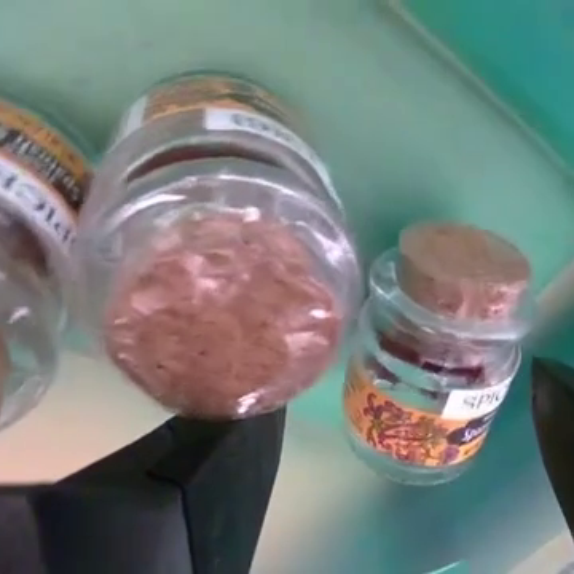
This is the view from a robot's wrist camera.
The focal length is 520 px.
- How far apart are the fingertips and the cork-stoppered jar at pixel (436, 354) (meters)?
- 0.008 meters
